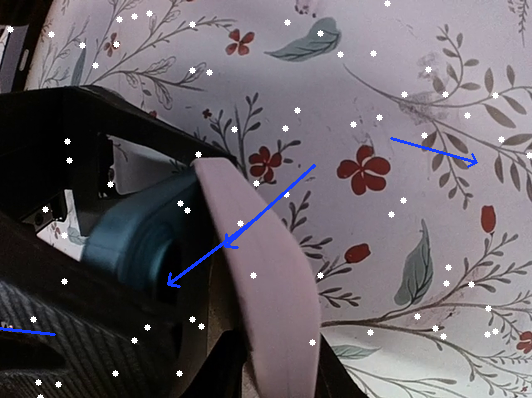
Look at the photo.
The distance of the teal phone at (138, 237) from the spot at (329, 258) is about eight centimetres.
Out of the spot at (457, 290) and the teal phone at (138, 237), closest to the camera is the teal phone at (138, 237).
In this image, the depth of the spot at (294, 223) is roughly ten centimetres.
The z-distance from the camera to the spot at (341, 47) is nine centimetres.
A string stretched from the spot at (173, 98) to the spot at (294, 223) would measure seven centimetres.
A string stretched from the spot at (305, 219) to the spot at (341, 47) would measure six centimetres.
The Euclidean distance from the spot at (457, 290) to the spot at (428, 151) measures five centimetres.
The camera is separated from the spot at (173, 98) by eleven centimetres.
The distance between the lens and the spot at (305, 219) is ten centimetres.
